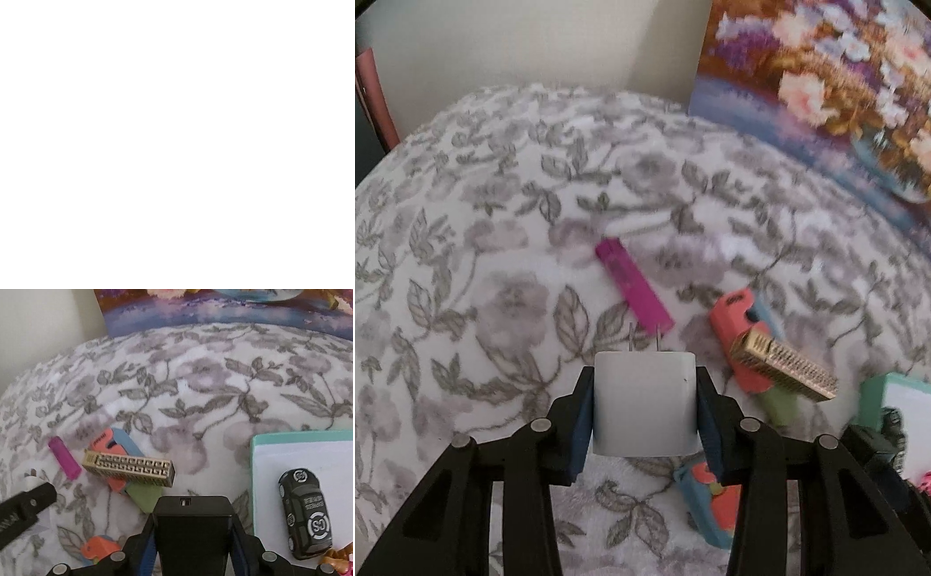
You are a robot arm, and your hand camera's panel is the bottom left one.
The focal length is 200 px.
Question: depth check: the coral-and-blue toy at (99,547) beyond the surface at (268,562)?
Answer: Yes.

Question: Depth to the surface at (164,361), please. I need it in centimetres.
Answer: 28.7 centimetres.

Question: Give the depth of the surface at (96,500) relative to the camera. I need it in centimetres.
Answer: 18.5 centimetres.

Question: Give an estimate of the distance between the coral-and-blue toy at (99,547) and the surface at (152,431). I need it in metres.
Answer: 0.128 metres.

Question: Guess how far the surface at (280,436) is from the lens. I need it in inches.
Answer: 5.8 inches.

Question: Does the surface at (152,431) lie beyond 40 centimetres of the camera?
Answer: No.

